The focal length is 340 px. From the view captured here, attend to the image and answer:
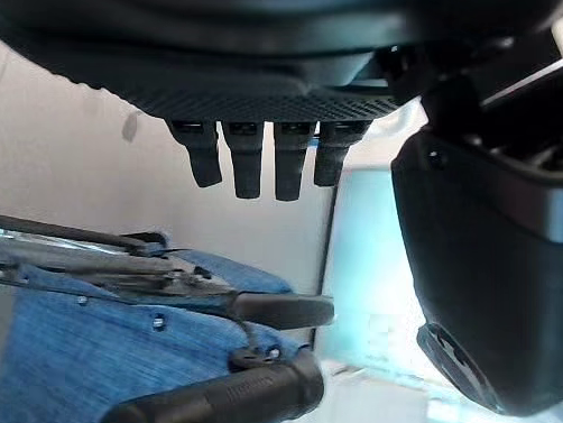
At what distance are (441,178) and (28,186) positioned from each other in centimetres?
82.9

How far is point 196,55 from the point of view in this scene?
60 millimetres

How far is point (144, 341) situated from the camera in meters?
0.309

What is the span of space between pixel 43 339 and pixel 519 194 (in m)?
0.484

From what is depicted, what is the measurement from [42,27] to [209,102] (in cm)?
3.4

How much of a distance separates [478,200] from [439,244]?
0.014m

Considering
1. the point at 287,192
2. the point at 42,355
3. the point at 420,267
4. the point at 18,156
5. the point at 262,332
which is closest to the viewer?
the point at 420,267

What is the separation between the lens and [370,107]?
0.080m

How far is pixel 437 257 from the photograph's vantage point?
0.077 m

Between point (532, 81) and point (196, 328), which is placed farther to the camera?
point (196, 328)

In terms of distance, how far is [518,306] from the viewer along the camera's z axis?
0.210 ft

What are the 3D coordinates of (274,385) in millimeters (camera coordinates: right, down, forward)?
(-4, 86, 162)

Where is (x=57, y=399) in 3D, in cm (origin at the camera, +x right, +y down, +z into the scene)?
(-23.4, 19.7, 34.0)

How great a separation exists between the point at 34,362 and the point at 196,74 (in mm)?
464

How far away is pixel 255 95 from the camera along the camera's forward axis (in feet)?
0.246

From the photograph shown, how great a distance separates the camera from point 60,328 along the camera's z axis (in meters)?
0.377

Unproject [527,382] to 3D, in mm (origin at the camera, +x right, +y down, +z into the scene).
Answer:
(48, 33, 65)

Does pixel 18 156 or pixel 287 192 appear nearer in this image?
pixel 287 192

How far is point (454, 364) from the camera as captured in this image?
8.1 cm

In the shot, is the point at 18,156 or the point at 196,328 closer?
the point at 196,328

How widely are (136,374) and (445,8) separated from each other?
13.52 inches

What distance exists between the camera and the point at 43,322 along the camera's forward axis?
15.66 inches

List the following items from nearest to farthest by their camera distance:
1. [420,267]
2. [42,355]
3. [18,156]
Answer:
1. [420,267]
2. [42,355]
3. [18,156]
